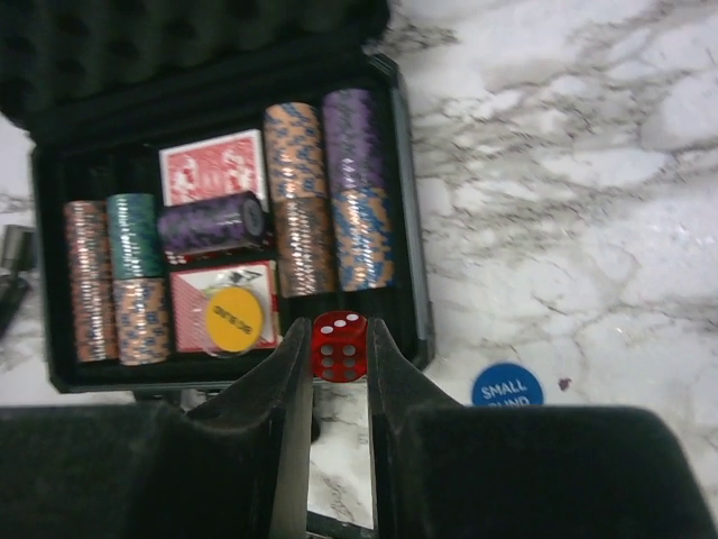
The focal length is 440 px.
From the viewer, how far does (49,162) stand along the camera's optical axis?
373mm

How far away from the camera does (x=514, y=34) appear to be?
1.018 feet

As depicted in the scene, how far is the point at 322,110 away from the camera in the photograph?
1.016 ft

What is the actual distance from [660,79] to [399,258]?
20.8 cm

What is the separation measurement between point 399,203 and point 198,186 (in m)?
0.168

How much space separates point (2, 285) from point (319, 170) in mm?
339

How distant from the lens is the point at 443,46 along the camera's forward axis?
324 millimetres

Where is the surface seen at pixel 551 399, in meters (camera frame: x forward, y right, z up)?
(0.306, 0.132, -0.088)

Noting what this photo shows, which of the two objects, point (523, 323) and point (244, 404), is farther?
point (523, 323)

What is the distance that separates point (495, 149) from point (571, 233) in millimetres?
79

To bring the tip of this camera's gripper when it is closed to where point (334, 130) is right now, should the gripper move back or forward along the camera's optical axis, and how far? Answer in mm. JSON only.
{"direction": "forward", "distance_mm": 152}

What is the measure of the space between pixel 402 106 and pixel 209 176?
0.165m

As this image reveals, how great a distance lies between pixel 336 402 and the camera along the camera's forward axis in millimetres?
349

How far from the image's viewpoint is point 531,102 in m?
0.308

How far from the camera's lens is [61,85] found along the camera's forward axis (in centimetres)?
34.2

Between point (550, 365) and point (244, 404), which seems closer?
point (244, 404)

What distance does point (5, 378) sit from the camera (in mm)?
445

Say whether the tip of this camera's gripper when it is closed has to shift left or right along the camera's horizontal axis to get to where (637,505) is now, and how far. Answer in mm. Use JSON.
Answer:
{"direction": "right", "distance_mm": 24}

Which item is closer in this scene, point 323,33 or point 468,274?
point 323,33

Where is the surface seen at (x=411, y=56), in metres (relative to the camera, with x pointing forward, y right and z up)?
(0.330, 0.037, 0.163)

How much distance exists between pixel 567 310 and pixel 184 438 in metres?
0.306

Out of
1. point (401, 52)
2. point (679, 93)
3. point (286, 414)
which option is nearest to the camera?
point (286, 414)

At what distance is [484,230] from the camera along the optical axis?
317 millimetres

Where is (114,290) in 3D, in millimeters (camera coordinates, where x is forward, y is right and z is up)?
(352, -200, -14)

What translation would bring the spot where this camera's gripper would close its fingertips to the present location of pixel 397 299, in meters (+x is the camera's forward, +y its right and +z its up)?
(0.153, 0.030, 0.001)

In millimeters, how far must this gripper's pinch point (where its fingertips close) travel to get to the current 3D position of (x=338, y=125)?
192

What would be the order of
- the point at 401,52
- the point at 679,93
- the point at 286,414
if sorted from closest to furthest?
the point at 286,414, the point at 679,93, the point at 401,52
